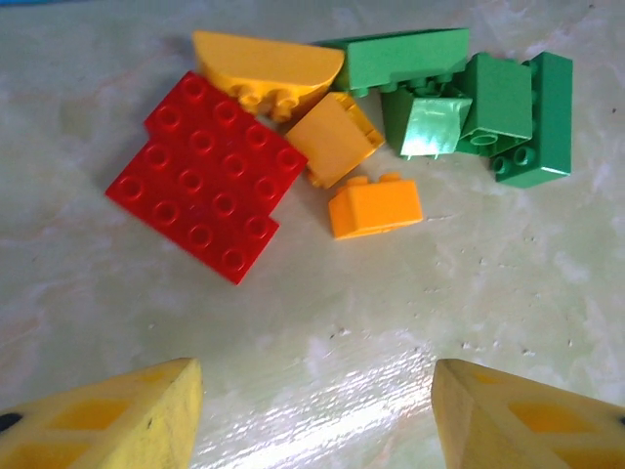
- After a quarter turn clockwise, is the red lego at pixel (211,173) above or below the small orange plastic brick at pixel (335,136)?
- above
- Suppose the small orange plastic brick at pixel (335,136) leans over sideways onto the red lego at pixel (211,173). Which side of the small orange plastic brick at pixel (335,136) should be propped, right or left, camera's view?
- left
